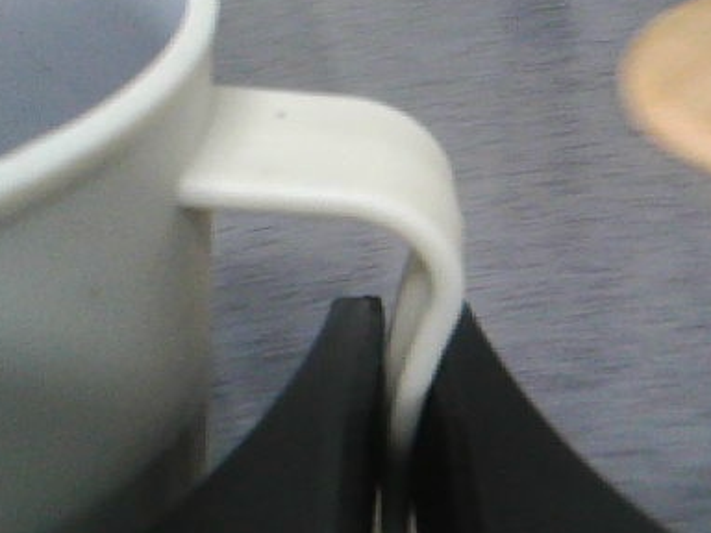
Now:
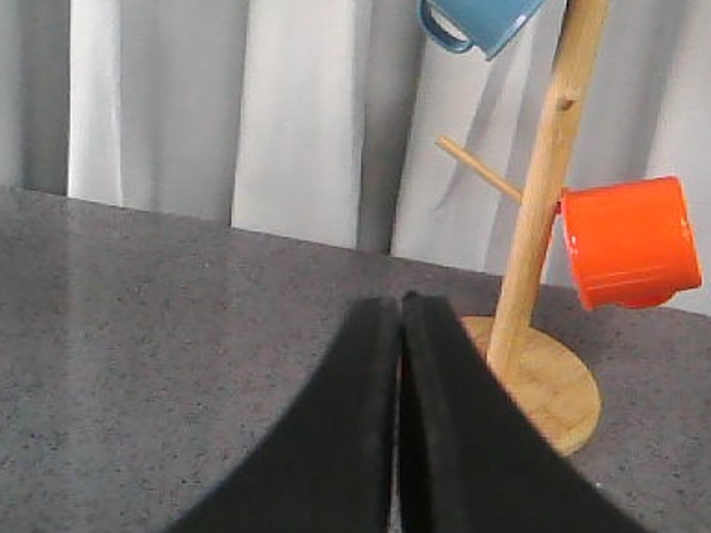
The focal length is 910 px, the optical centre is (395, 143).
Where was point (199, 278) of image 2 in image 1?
[257, 40]
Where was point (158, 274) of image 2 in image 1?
hidden
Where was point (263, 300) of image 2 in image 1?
[363, 47]
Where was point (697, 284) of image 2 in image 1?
out of view
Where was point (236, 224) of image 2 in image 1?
out of view
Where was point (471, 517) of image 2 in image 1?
on the gripper
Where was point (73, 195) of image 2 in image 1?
out of view
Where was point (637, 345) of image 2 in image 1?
out of view
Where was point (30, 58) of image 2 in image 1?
out of view
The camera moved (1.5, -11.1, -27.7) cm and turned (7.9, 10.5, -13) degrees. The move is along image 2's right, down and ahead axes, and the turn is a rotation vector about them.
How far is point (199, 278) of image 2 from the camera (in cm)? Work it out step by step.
Same point in image 1: (257, 40)
Lens distortion: small
With the camera's turn undone = (257, 40) rotated by (-7.9, -10.5, 13) degrees = (97, 115)
Disparity in y = 115 - 278 = -163 px
Pixels from centre = 115 - 143 = -28 px
Depth = (focal length * move down - pixels from centre * move ahead) / disparity = (910 * (-11.1) - (-28) * (-27.7)) / (-163) = (-10101 - 775.6) / (-163) = -10876.6 / (-163) = 66.7 cm
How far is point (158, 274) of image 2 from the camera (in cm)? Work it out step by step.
Same point in image 1: hidden, so can't triangulate
Depth by eye ≈ 66.3 cm
